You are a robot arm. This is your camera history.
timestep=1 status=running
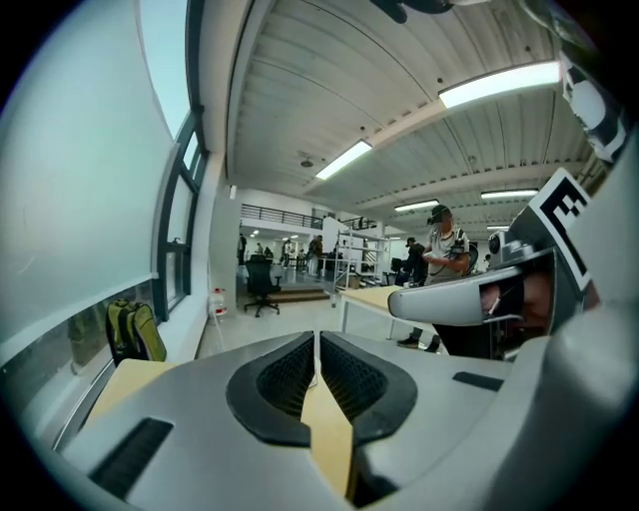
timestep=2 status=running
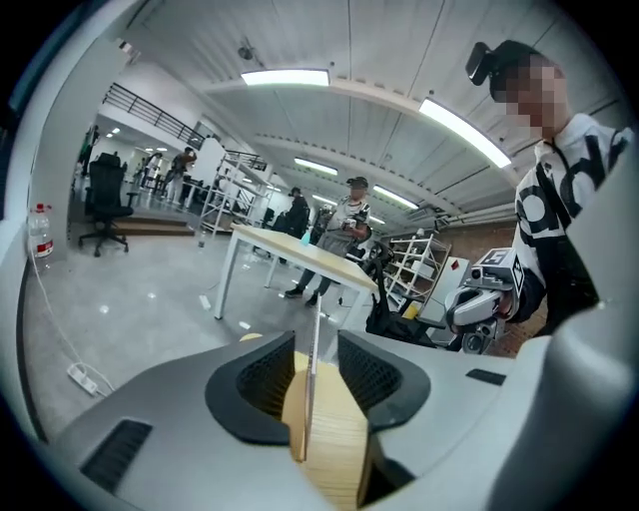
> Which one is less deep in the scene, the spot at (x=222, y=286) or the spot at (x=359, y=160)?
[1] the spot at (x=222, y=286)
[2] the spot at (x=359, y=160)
[1] the spot at (x=222, y=286)
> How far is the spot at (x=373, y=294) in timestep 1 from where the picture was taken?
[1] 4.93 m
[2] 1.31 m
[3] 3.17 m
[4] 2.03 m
[2] 1.31 m
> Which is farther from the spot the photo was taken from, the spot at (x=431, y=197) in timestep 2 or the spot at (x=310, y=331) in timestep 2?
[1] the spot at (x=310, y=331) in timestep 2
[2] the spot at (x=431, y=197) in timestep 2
[2] the spot at (x=431, y=197) in timestep 2
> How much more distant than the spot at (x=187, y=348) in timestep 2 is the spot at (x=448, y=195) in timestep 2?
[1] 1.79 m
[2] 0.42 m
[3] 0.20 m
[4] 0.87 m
[1] 1.79 m
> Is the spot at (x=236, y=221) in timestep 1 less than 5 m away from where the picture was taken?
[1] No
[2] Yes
[2] Yes
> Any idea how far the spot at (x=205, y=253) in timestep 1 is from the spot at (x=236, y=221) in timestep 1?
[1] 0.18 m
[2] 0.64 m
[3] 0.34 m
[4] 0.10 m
[2] 0.64 m
